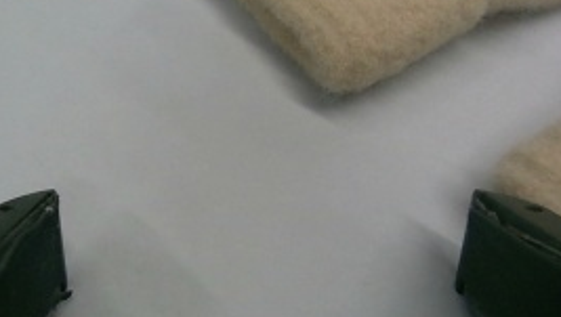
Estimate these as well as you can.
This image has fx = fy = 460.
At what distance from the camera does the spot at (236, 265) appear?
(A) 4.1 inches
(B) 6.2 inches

(A) 4.1 inches

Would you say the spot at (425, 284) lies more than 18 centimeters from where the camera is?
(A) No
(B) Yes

(A) No

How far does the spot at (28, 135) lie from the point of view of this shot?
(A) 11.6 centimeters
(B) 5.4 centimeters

(A) 11.6 centimeters

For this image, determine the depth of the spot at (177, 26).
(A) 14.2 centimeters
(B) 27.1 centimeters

(A) 14.2 centimeters

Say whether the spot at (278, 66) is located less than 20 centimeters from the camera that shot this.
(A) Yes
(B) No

(A) Yes

